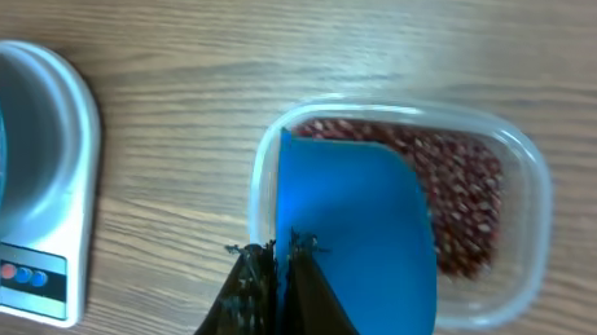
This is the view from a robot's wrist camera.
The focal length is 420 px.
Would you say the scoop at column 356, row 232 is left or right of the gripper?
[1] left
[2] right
[2] right
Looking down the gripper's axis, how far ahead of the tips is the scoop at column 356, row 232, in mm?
9 mm
